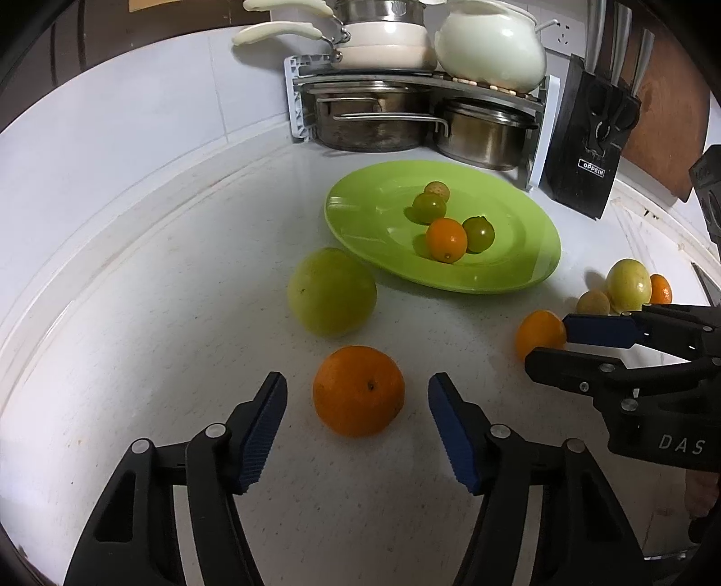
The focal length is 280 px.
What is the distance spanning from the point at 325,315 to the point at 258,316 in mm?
63

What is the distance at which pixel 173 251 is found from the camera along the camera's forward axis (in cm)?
23.5

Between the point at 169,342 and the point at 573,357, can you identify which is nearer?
the point at 573,357

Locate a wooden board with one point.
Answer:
(663, 122)

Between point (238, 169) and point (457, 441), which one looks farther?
point (238, 169)

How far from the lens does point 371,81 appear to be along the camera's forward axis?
11.06 inches

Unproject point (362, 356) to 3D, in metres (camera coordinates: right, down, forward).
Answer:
(0.002, 0.022, 0.118)

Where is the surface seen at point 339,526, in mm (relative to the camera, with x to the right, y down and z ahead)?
(-8, 99, 95)

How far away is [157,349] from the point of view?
15.9cm

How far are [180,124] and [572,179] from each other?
524 millimetres

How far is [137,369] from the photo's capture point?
0.484ft

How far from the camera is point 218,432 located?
0.225 ft

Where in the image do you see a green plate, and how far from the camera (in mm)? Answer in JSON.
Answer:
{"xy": [518, 271], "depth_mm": 176}

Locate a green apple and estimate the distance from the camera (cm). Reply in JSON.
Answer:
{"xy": [331, 291], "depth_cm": 13.7}

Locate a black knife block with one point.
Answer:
(589, 154)

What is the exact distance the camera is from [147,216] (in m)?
0.264

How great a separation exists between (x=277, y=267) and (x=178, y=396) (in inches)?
4.73

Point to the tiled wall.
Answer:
(135,117)

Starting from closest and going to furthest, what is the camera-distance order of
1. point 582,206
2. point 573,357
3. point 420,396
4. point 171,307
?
point 573,357 → point 420,396 → point 171,307 → point 582,206

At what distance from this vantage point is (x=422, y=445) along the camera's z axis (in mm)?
120

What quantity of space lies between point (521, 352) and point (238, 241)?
0.794 ft

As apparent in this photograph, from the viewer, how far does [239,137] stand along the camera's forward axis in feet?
1.131
